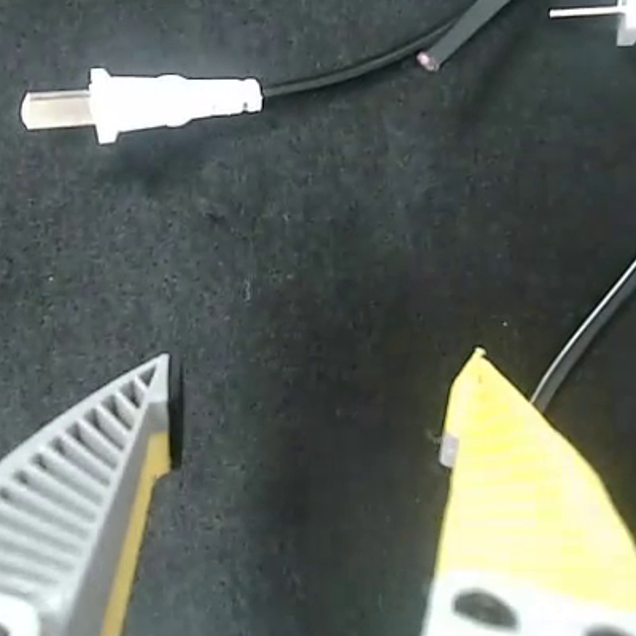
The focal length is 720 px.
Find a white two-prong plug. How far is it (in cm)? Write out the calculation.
Pixel: (143, 100)
Opposite edges: (25, 101), (236, 115)
Size in the image = sqrt((236 - 25)^2 + (115 - 101)^2) = 211 px
Real size: about 4.9 cm
Distance = focal length * real size / size in the image = 720 * 4.9 / 211 = 16.7 cm
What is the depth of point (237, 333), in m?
0.167
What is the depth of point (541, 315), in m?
0.163
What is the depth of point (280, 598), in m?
0.159
